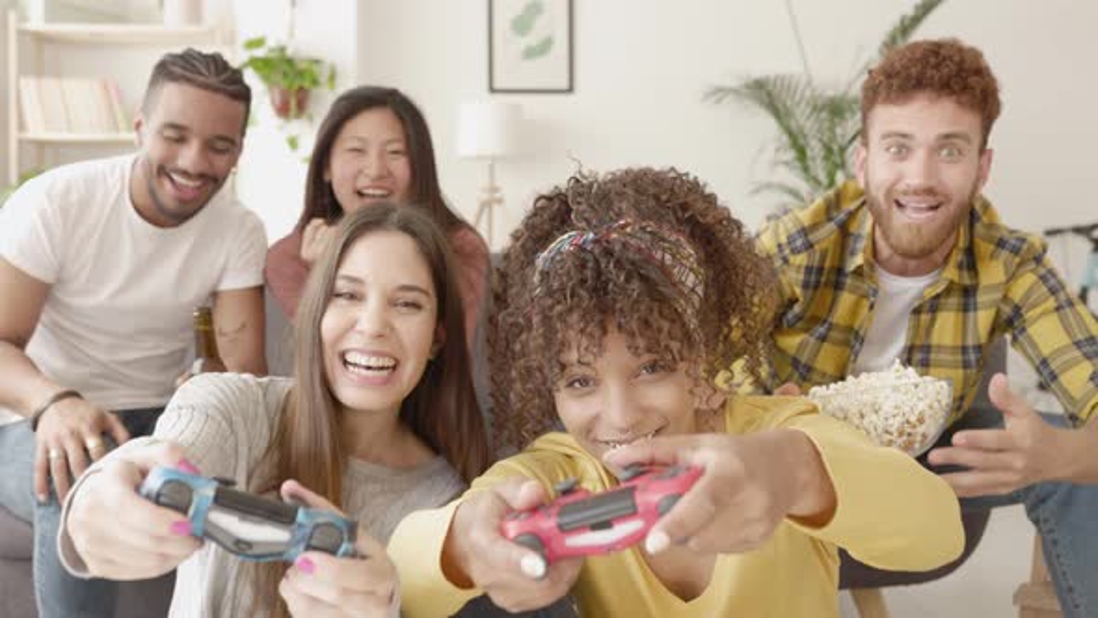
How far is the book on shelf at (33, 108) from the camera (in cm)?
523.4
